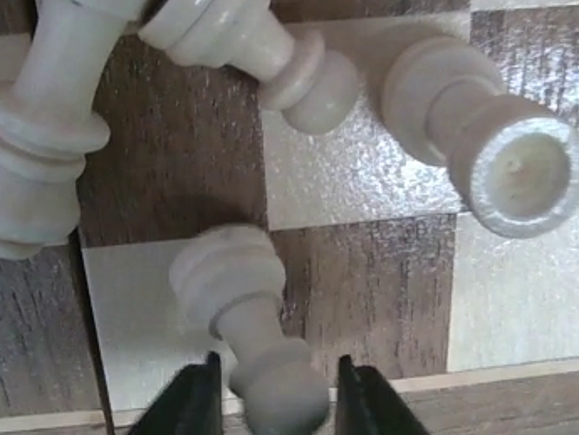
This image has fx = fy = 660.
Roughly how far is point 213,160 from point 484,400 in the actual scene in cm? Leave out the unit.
6.6

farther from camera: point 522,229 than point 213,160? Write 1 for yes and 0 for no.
0

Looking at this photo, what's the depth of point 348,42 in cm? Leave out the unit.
8.8

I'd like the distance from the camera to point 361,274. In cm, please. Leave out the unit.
10.5

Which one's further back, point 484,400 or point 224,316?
point 484,400

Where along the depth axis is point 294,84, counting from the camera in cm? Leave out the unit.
7.9

